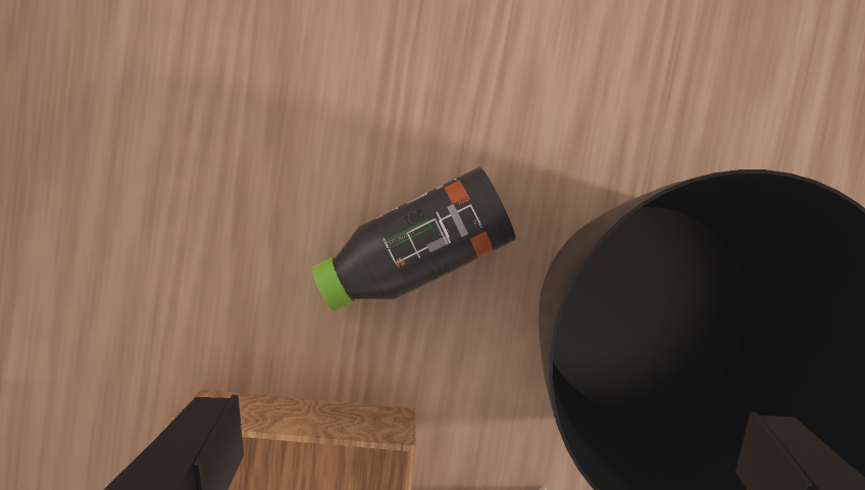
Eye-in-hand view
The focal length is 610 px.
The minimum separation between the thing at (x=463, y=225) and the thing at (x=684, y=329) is 0.03 m.
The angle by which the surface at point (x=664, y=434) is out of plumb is 11°.
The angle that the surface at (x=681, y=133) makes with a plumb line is 90°.
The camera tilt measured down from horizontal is 84°.
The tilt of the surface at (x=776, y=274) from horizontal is 79°.
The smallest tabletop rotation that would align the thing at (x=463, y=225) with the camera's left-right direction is 26°.
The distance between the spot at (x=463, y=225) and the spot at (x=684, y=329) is 0.17 m.
